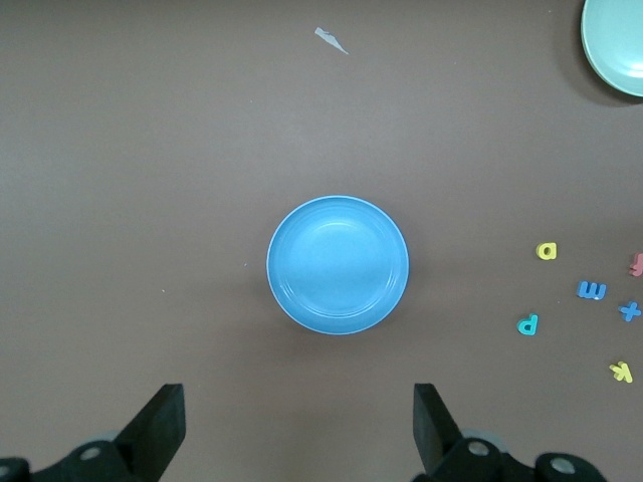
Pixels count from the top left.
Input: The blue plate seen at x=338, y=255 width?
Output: 0.197 m
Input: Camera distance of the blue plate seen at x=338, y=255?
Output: 0.557 m
